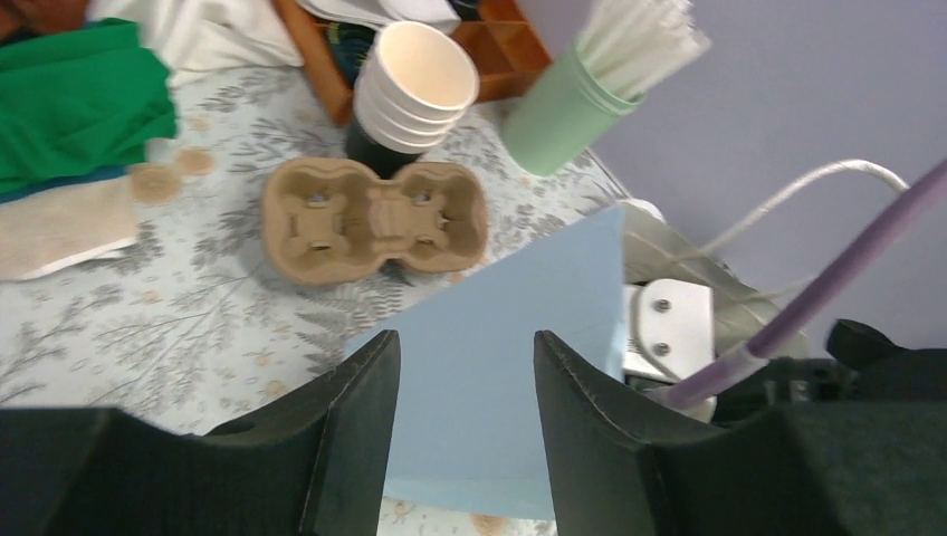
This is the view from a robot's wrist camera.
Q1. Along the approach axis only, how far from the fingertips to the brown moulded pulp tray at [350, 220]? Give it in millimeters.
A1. approx. 241mm

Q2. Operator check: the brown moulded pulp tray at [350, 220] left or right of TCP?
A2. left

